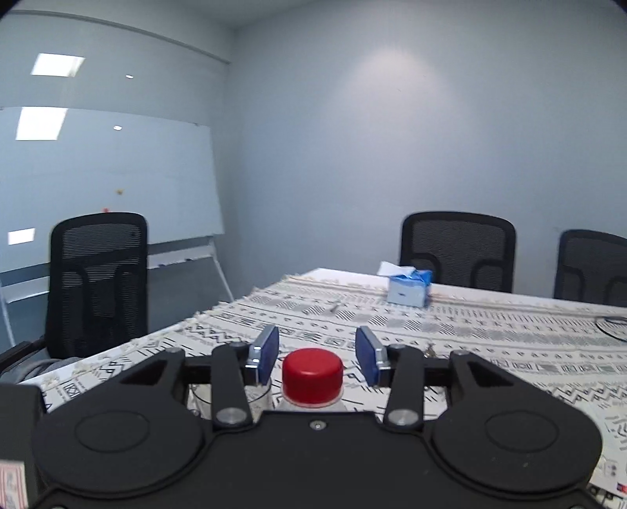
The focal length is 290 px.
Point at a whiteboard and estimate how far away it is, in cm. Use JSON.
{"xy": [151, 168], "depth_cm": 164.1}
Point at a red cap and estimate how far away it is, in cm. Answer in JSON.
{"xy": [312, 372], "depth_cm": 10.7}
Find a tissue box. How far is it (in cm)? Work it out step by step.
Position in the image: (408, 290)
Opposite edges: (388, 285), (429, 289)
Apparent span = sqrt((429 - 388)**2 + (289 - 285)**2) = 41 px
Real span ~ 11.2 cm
Distance from the camera = focal length * real span / apparent span = 290 * 11.2 / 41 = 79.2 cm
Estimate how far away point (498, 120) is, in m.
1.335
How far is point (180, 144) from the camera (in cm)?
183.4
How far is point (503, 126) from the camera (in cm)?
132.8
